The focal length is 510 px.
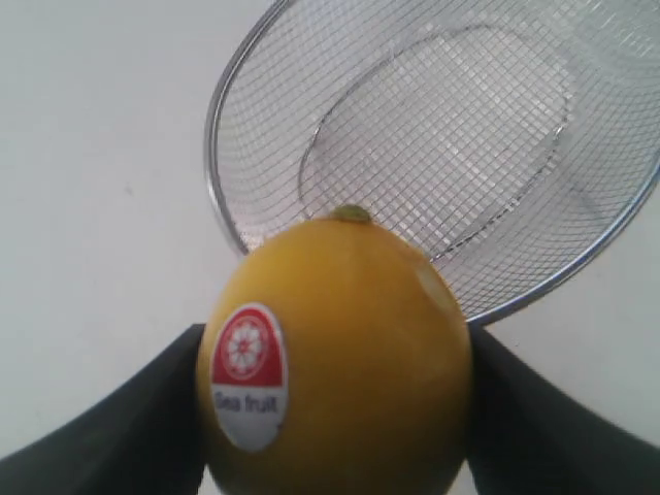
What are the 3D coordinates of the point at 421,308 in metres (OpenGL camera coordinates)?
(0.016, -0.015, -0.088)

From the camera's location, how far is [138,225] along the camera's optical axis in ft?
0.992

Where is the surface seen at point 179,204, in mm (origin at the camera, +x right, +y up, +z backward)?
(-90, 12, -309)

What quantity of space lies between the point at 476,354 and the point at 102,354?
9.30 inches

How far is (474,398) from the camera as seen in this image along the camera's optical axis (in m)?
0.099

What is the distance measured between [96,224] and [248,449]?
25.2 cm

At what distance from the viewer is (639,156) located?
296 mm

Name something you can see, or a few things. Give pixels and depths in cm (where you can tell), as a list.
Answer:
- silver wire mesh basket [222, 197]
- yellow lemon [340, 352]: 8.2 cm

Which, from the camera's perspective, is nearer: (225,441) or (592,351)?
(225,441)

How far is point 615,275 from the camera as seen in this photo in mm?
311

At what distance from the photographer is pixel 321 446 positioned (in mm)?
80

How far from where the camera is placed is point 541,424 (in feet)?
0.249

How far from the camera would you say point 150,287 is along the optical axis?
291mm

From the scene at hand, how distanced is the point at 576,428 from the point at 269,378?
46 mm

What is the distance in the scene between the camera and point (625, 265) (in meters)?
0.314

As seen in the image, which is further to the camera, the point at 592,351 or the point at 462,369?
the point at 592,351

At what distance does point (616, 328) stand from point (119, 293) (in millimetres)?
287
